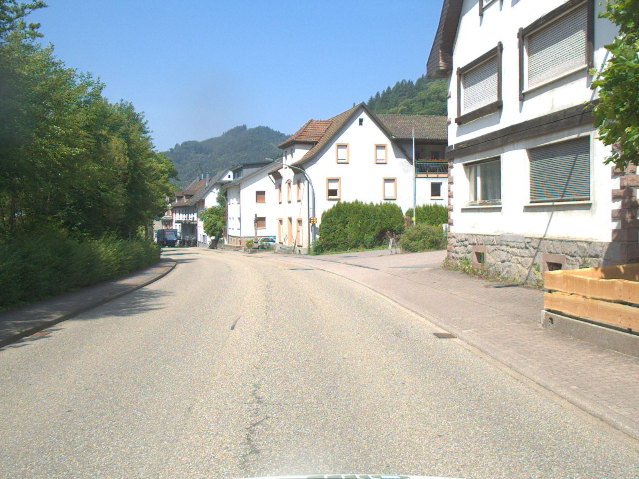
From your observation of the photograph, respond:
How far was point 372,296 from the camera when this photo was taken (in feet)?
54.0

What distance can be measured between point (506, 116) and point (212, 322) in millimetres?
10376

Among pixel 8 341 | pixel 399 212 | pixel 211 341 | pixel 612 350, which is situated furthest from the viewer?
pixel 399 212

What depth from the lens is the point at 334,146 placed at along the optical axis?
53255mm

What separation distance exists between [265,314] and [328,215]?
118 feet

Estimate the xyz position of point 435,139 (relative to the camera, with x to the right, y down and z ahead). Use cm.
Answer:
(1005, -822, 5562)

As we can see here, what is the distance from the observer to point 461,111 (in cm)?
2078

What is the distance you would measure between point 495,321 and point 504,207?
7.48 m

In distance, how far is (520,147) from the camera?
16.8 metres

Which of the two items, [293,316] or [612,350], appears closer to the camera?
[612,350]

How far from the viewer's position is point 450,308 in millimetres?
13098

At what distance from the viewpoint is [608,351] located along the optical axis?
789cm

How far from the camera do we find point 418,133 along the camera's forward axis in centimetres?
5541

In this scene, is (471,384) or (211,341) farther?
(211,341)

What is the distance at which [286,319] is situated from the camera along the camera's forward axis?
11.9m

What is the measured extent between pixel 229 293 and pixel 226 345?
836cm

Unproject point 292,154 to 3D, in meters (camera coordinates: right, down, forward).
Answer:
(-2.41, -7.20, 57.37)

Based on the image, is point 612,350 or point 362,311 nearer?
point 612,350

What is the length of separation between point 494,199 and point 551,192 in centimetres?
343

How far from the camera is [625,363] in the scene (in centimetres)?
732

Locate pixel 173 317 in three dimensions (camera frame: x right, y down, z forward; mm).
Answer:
(-2871, 1455, 12731)

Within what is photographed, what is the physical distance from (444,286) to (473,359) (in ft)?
30.6

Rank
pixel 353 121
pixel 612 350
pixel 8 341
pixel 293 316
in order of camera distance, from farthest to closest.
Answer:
1. pixel 353 121
2. pixel 293 316
3. pixel 8 341
4. pixel 612 350
